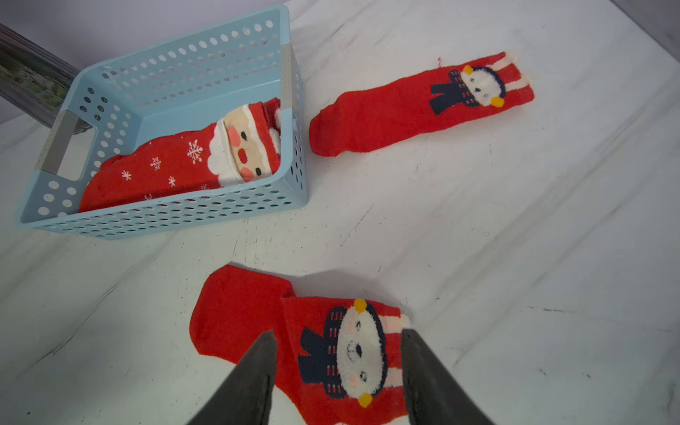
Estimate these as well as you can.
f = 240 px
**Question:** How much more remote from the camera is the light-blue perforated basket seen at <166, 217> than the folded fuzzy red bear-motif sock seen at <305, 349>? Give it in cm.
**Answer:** 5.8

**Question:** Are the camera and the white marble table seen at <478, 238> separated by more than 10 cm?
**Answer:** Yes.

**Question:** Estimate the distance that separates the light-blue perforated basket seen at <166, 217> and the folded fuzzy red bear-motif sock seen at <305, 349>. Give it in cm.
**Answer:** 19.5

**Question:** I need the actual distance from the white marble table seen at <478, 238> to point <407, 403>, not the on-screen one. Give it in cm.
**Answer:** 17.6

